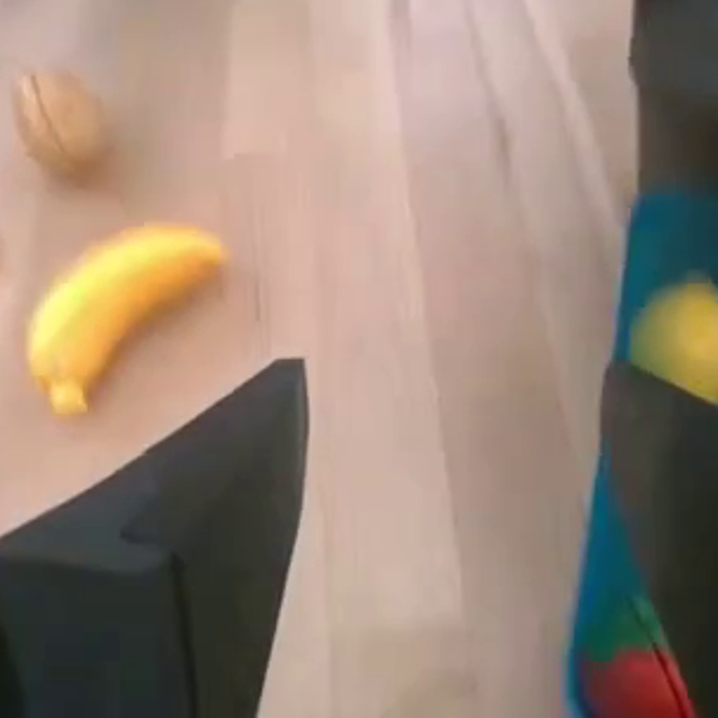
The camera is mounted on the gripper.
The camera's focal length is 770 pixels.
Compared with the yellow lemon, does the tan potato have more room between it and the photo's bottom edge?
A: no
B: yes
B: yes
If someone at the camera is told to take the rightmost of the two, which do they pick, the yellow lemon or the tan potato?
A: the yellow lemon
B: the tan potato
A: the yellow lemon
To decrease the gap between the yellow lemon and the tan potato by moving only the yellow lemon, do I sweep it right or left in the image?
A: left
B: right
A: left
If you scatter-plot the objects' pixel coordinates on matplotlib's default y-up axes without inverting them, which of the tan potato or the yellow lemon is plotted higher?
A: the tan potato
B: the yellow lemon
B: the yellow lemon
